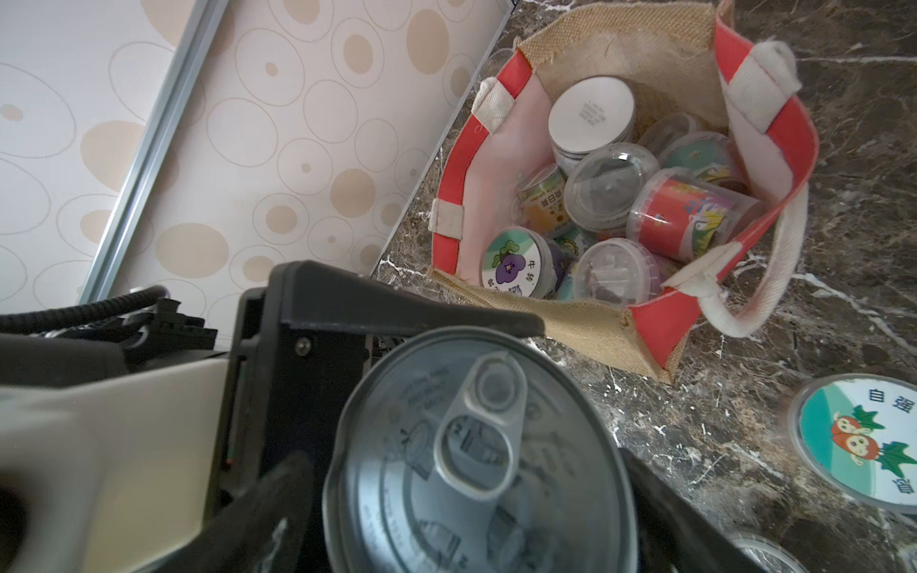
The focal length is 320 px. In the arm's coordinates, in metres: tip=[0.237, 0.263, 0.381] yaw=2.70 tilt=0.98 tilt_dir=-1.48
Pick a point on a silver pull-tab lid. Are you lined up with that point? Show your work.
Silver pull-tab lid: at (475, 466)
Going straight down, the gripper lands at: (650, 423)
Error right in the picture ≈ 0.017 m (measured in the arm's xy plane; from this camera angle, the point appears left of the landing spot)
Error up in the picture ≈ 0.004 m
Picture right, in the arm's axes = (cos(yaw), sin(yaw)) = (cos(2.70), sin(2.70)) = (-0.904, 0.427)
Picture up, in the arm's axes = (-sin(yaw), cos(yaw)) = (-0.427, -0.904)
Move = error right × picture right + error up × picture up = 0.017 × (-0.904, 0.427) + 0.004 × (-0.427, -0.904) = (-0.017, 0.004) m
Target = tip + move = (0.237, 0.263) + (-0.017, 0.004) = (0.220, 0.267) m
Distance to move = √((-0.017)² + 0.004²) = 0.017 m
Lined up (within 0.02 m)? 0.017 < 0.02, so yes
